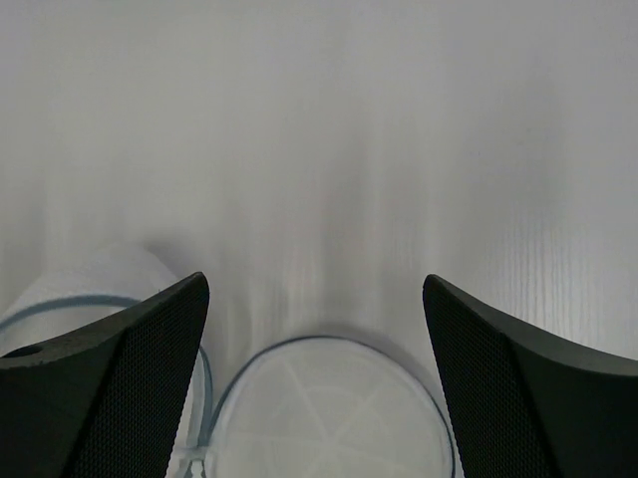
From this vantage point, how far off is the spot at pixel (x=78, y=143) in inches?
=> 14.1 inches.
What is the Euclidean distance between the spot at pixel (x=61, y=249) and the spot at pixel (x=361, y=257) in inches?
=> 11.0 inches.
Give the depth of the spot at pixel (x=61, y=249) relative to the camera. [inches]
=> 14.0 inches.
